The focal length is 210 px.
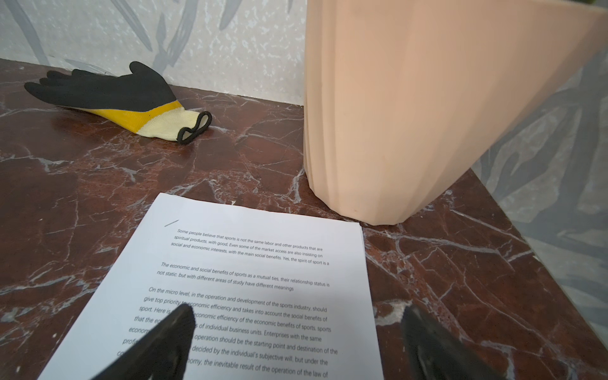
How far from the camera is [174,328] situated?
0.263 ft

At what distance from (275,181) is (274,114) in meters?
0.16

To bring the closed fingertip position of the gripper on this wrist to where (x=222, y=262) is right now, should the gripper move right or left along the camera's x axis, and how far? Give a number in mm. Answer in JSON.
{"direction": "left", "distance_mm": 66}

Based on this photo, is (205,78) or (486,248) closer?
(486,248)

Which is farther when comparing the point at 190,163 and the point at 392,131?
the point at 190,163

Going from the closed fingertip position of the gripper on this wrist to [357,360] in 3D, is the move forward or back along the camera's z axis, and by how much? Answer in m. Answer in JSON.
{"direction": "forward", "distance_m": 0.059}

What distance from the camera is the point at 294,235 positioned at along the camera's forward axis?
216 millimetres

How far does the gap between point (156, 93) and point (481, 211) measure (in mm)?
470

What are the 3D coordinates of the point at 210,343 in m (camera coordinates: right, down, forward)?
(-0.061, 0.099, 0.149)

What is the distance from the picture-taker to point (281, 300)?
0.572ft

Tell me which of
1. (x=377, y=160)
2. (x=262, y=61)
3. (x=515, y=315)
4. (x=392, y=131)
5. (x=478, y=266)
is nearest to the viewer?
(x=392, y=131)

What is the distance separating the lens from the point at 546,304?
0.20 metres

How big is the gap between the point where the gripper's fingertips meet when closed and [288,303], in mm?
86

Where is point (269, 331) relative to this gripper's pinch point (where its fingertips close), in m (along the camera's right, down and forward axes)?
(-0.021, 0.046, 0.064)

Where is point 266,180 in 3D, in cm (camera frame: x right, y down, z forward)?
(-3.8, -1.2, 26.3)

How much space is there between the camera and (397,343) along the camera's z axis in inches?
6.51

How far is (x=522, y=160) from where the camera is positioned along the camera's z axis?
0.33 meters

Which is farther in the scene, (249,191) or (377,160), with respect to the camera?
(249,191)

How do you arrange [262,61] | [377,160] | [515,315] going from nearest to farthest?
[377,160] < [515,315] < [262,61]

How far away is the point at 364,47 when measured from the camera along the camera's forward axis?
125 mm

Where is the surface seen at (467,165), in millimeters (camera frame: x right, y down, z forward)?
(132, -18, 166)

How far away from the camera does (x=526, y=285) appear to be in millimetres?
214

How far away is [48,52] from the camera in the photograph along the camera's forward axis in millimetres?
388

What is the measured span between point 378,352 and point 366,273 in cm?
5.7

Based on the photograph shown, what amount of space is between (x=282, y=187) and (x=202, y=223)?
0.10 meters

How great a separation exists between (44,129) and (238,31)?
11.68 inches

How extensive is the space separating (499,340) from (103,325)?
30.4cm
